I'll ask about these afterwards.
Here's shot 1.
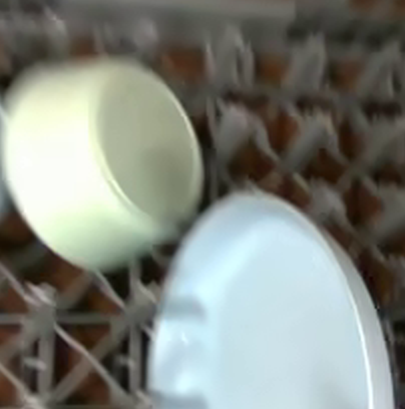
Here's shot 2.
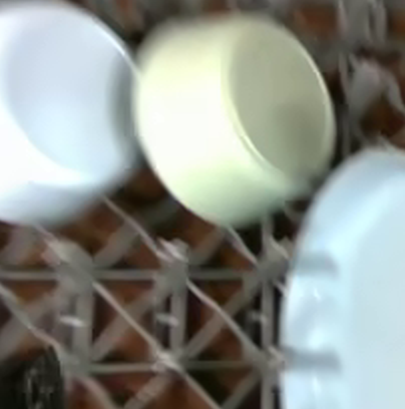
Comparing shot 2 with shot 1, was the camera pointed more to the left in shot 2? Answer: yes
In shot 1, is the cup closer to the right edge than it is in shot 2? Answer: no
